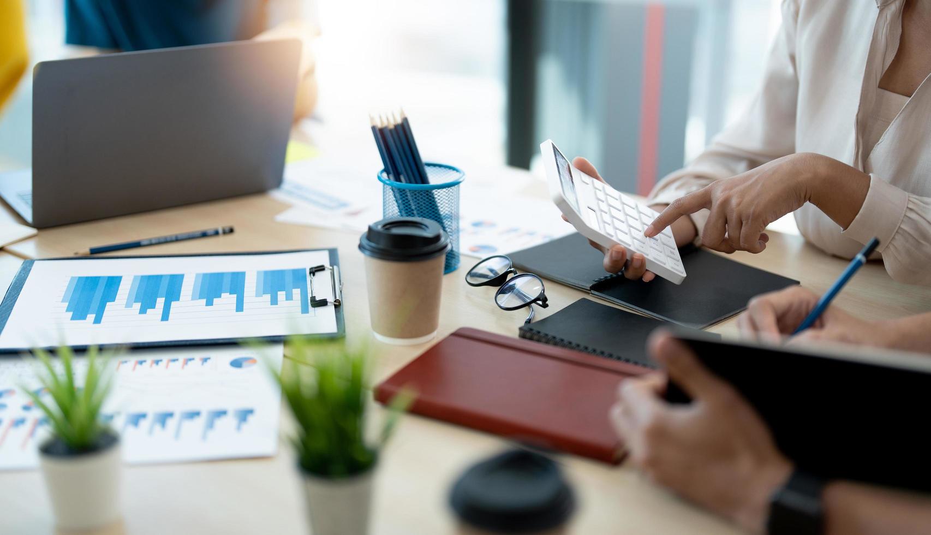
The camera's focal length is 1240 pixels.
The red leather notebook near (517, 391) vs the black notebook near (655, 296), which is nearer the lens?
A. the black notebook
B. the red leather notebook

B.

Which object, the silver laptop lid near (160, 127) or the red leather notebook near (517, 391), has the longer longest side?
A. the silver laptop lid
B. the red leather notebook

A.

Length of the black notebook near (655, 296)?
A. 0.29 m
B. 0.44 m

A.

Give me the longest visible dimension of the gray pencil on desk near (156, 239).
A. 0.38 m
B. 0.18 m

B.

